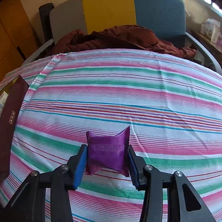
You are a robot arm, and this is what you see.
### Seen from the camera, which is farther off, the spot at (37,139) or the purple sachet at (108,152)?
spot at (37,139)

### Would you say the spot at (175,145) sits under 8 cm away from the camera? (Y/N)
N

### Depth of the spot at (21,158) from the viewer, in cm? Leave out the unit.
12.7

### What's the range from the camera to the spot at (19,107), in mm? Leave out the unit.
196

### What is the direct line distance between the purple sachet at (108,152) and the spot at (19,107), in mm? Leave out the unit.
260

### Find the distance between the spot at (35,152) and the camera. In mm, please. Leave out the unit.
134

